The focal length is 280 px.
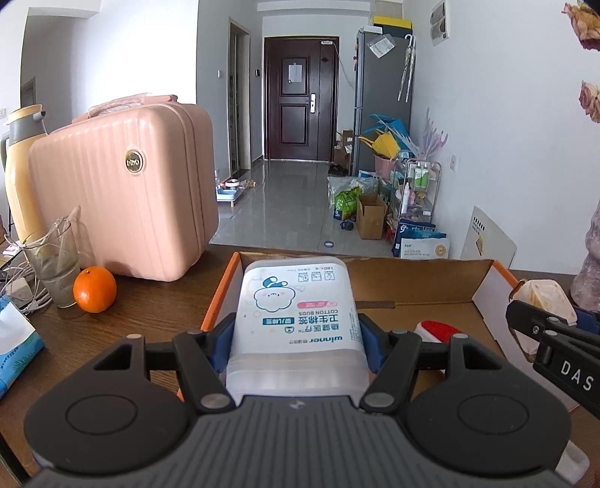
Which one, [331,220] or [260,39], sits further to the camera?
[260,39]

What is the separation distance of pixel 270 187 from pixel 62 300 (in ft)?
10.08

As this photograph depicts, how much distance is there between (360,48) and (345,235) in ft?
6.05

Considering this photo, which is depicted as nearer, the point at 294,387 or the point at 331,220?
the point at 294,387

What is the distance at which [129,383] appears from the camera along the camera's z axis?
0.191 ft

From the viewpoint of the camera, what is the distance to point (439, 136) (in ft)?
5.52

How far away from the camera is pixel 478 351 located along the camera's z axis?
0.254ft

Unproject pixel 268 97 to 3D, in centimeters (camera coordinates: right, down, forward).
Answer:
(-48.7, -246.5, 405.3)

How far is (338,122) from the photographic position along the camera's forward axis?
4108mm

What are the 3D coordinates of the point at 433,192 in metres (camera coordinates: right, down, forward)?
(0.927, -0.395, 1.745)

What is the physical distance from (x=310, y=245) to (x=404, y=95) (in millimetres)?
1775

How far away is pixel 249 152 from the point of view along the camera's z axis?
3754 millimetres

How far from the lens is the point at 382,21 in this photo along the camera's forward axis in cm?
206.2

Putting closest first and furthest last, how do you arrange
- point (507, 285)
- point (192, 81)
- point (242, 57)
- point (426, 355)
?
point (426, 355)
point (507, 285)
point (192, 81)
point (242, 57)

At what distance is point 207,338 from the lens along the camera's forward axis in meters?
0.10

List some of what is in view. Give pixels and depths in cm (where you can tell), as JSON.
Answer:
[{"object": "brown table", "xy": [149, 311], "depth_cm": 31.2}, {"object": "yellow thermos", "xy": [22, 158]}, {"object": "tissue pack", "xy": [14, 338]}, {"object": "glass", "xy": [56, 262]}, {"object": "pink suitcase", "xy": [124, 191], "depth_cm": 28.4}, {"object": "translucent cotton bud box", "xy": [296, 311], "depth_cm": 12.7}]

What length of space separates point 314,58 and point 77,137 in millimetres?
4447

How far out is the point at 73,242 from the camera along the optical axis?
12.06 inches
